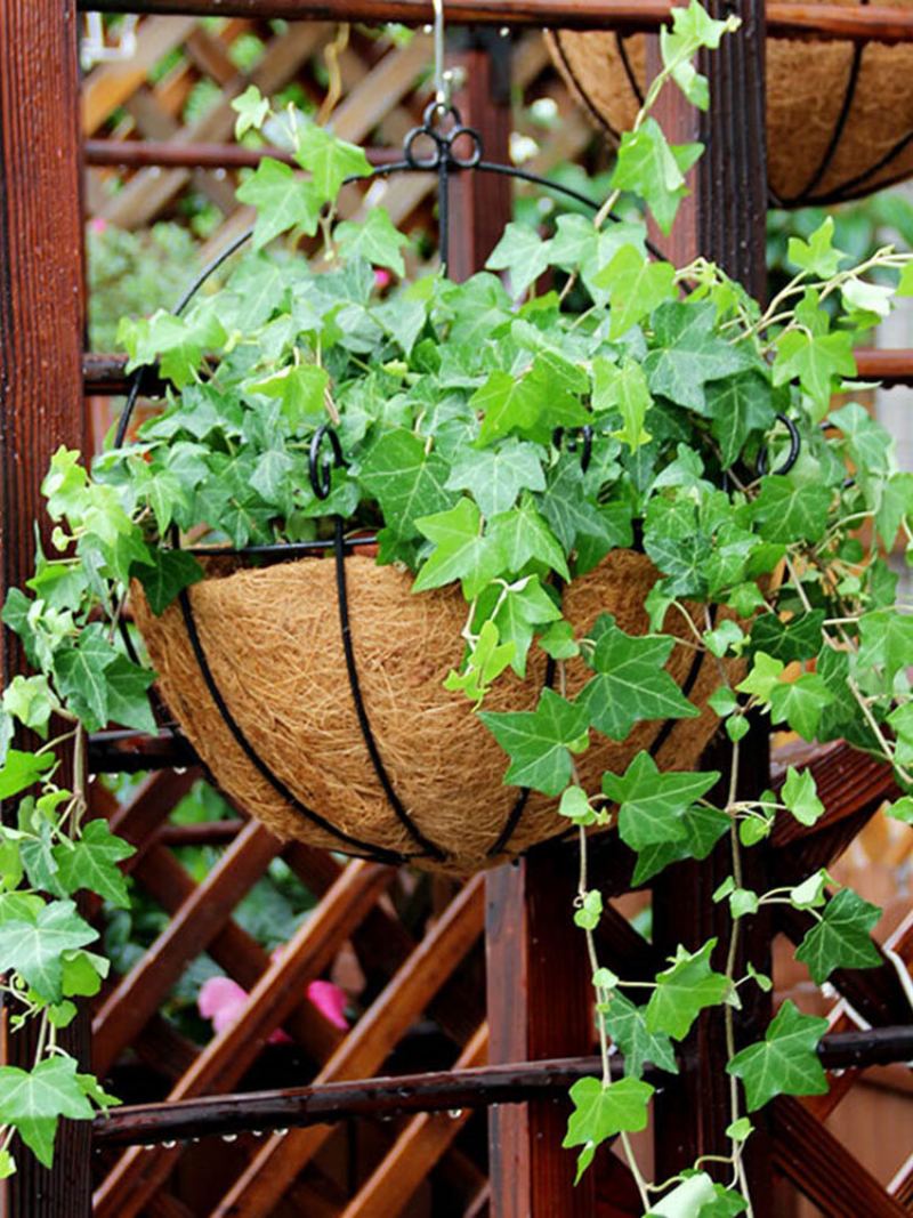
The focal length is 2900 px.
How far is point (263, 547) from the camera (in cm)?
149.0
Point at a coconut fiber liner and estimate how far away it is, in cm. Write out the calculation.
Pixel: (401, 702)
Edge pixels: (162, 683), (712, 731)
Size in the image = √((712 - 162)² + (731 - 683)²) = 552 px
True size ≈ 28.0 cm
Distance from the camera = focal length × true size / size in the image = 2900 × 28.0 / 552 = 147.1 cm
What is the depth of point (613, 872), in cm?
176.8
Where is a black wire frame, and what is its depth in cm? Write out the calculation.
Pixel: (340, 542)
Edge pixels: (322, 829), (431, 110)
Size in the image = √((431 - 322)² + (829 - 110)²) = 727 px
True size ≈ 37.9 cm
Distance from the camera = focal length × true size / size in the image = 2900 × 37.9 / 727 = 151.2 cm
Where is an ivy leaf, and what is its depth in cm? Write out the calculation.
Pixel: (631, 683)
Edge pixels: (613, 618), (640, 720)
Size in the image = √((640 - 613)² + (720 - 618)²) = 106 px
True size ≈ 5.3 cm
Distance from the camera = focal length × true size / size in the image = 2900 × 5.3 / 106 = 145.0 cm
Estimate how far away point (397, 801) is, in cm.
148.4
